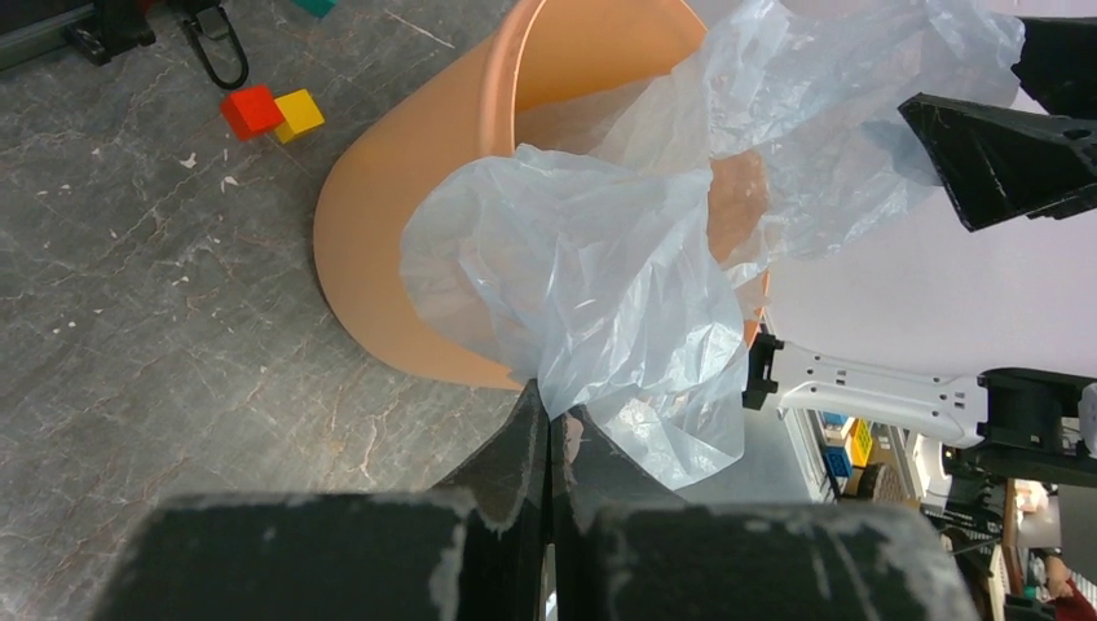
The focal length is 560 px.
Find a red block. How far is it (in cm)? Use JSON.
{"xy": [249, 109], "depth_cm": 36.0}
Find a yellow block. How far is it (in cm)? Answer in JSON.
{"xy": [299, 109], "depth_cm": 38.2}
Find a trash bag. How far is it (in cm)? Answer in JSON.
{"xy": [587, 252], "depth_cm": 14.2}
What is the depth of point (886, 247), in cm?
75.5
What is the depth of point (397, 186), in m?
0.293
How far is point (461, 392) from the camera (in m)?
0.490
